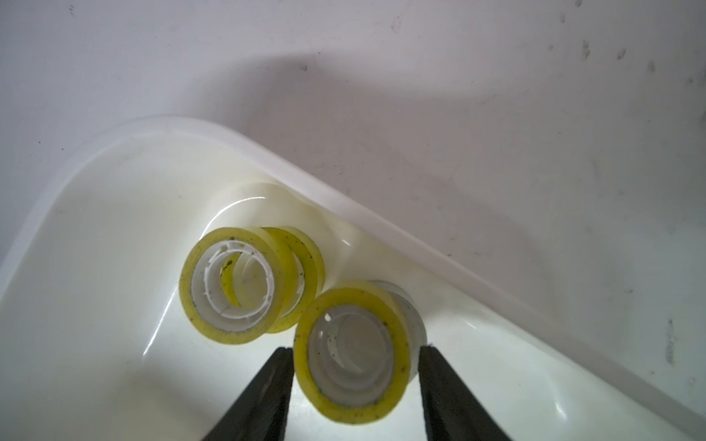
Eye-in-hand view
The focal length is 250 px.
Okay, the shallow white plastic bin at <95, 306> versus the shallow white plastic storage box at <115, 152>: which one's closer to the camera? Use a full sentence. Between the shallow white plastic bin at <95, 306> and the shallow white plastic storage box at <115, 152>, the lens is nearest to the shallow white plastic storage box.
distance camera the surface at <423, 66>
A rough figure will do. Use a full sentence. The range from the camera to the surface at <423, 66> is 0.14 m.
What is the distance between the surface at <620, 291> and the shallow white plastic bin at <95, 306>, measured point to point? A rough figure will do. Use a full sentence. The estimated distance from the shallow white plastic bin at <95, 306> to the surface at <620, 291> is 0.25 m.
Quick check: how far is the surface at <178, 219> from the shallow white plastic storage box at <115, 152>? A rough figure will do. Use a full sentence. The Euclidean distance from the surface at <178, 219> to the shallow white plastic storage box at <115, 152> measures 0.05 m.
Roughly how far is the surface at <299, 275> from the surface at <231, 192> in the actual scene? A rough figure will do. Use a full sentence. Between the surface at <299, 275> and the surface at <231, 192>, the distance is 0.06 m.
